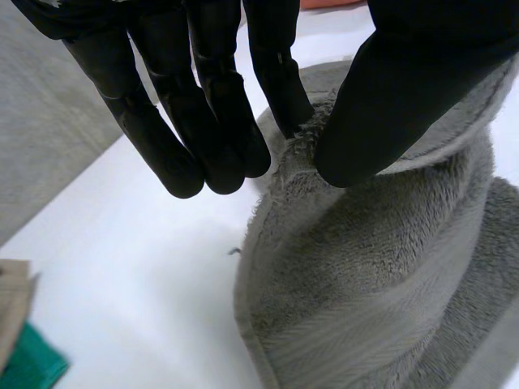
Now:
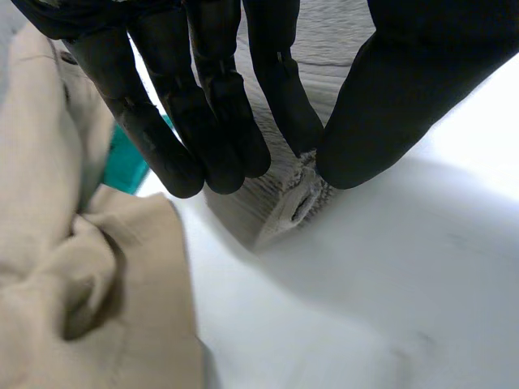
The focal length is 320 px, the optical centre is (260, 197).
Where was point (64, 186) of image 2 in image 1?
out of view
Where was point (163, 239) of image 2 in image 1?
out of view
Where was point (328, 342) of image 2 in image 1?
out of view
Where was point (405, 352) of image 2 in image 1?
out of view
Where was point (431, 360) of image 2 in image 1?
out of view
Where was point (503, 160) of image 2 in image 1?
out of view
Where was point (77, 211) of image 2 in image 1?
out of view
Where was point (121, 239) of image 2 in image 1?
out of view
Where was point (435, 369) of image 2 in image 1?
out of view
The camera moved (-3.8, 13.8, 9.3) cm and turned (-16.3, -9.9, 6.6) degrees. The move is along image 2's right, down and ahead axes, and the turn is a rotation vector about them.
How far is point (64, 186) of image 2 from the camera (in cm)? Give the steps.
Match in image 1: out of view, so can't triangulate
Depth by eye ≈ 21.9 cm
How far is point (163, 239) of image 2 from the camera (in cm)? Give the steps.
Match in image 1: out of view, so can't triangulate
Depth by eye ≈ 19.1 cm
